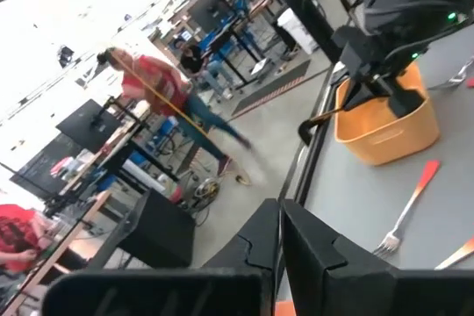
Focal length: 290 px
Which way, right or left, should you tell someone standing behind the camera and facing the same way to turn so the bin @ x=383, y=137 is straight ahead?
Right.
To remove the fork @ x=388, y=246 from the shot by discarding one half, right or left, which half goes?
Right.
